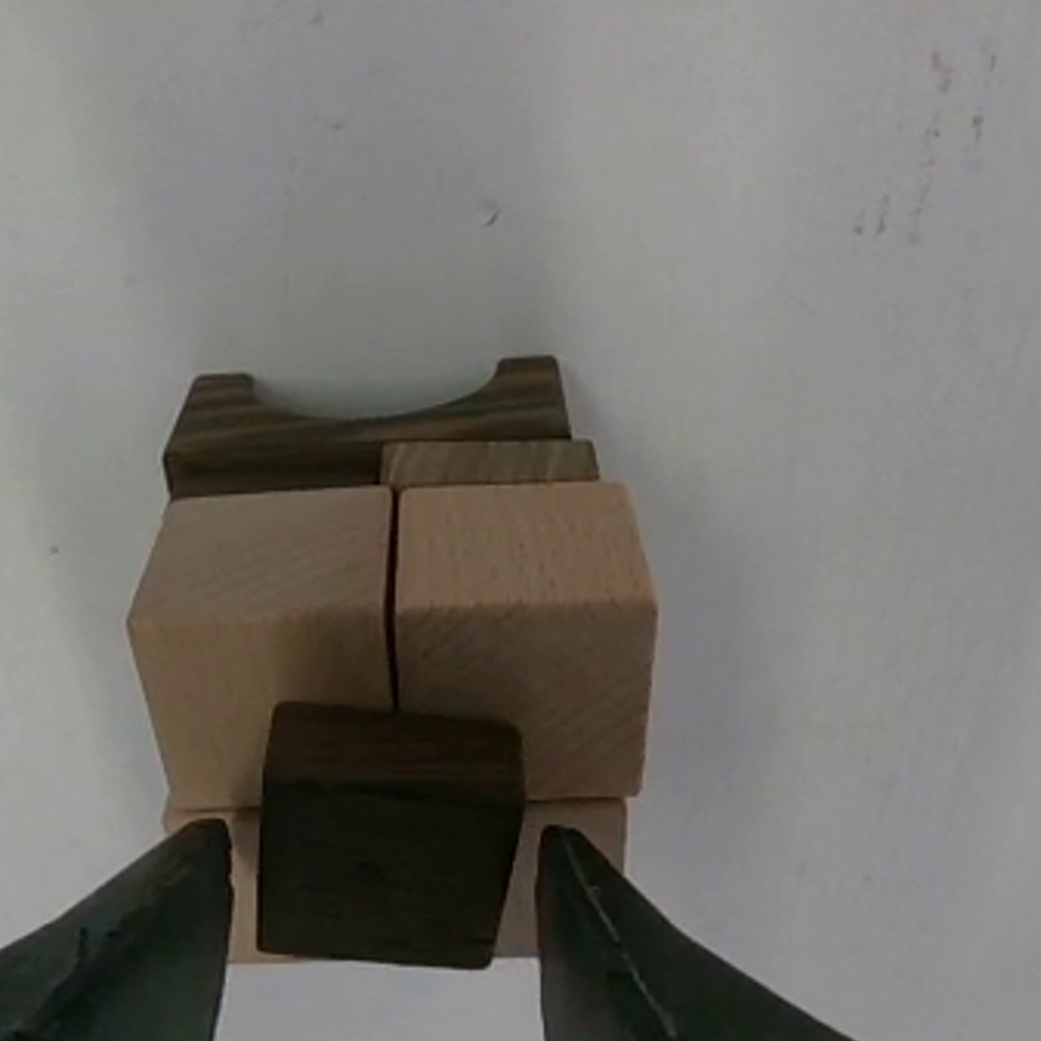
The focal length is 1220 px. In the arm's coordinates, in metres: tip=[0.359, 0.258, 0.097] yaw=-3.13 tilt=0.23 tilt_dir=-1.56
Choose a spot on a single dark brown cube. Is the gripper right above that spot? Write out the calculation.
Single dark brown cube: pixel (390, 835)
Spot straight below the gripper: (379, 845)
Offset right in the image ≈ 0.001 m
Offset up in the image ≈ 0.006 m
Image right, in the arm's axes = (cos(yaw), sin(yaw)) = (cos(-3.13), sin(-3.13)) = (-1.000, -0.012)
Image up, in the arm's axes = (-sin(yaw), cos(yaw)) = (0.012, -1.000)
Move = offset right × image right + offset up × image up = 0.001 × (-1.000, -0.012) + 0.006 × (0.012, -1.000) = (-0.001, -0.006) m
Target = tip + move = (0.359, 0.258) + (-0.001, -0.006) = (0.358, 0.252) m
Length of the move = √((-0.001)² + (-0.006)²) = 0.006 m
Lined up (within 0.02 m)? 0.006 < 0.02, so yes
